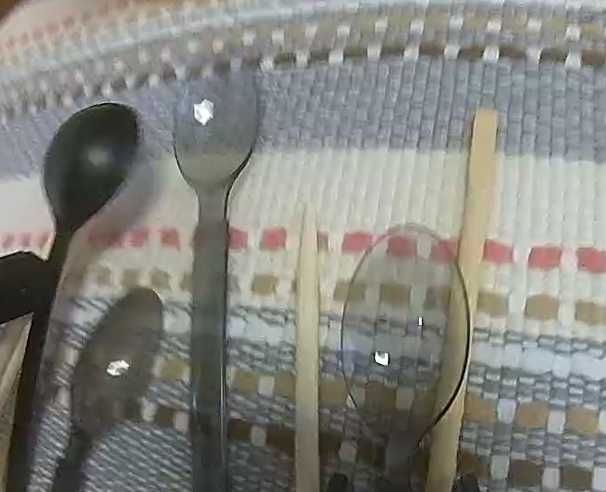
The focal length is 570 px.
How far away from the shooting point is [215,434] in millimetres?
155

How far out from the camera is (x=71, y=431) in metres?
0.17

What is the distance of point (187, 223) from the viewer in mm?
186

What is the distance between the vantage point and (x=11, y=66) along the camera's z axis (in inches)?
11.05

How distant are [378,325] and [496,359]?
0.108ft

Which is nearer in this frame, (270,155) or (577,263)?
(577,263)

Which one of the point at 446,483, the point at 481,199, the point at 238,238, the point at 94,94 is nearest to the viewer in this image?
the point at 446,483

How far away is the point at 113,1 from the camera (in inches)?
10.32

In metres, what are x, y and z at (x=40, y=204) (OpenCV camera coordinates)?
(-0.111, -0.022, 0.222)

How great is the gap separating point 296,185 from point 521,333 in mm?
81

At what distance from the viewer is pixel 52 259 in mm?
174

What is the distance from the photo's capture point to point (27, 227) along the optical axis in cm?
22.0

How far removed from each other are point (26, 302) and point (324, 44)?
0.428ft

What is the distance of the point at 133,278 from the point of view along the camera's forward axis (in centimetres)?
18.6

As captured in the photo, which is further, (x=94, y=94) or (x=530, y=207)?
(x=94, y=94)

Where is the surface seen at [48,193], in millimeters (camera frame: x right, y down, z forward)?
(-86, -21, 178)

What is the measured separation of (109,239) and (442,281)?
11.9 centimetres

